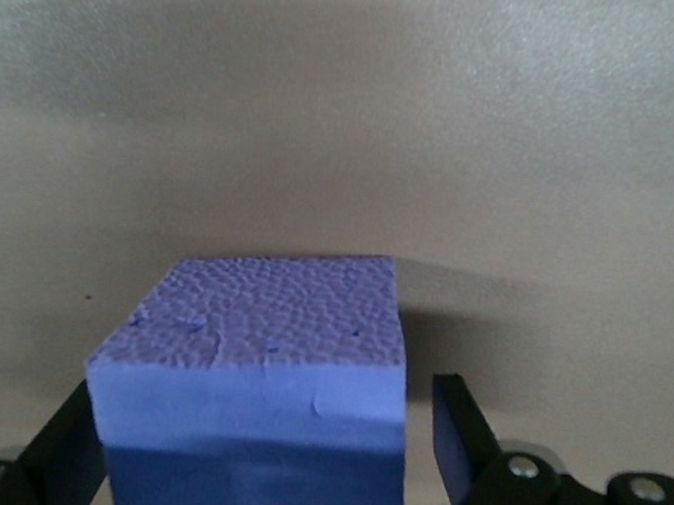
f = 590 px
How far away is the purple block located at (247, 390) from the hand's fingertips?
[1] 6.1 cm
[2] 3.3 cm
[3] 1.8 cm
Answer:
1
